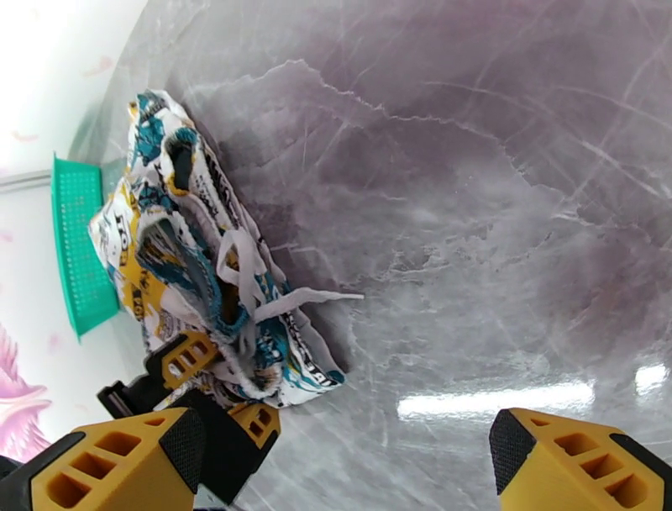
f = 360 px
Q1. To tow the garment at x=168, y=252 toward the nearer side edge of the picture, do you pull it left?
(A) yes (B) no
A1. A

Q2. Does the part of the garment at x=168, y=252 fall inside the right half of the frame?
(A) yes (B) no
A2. B

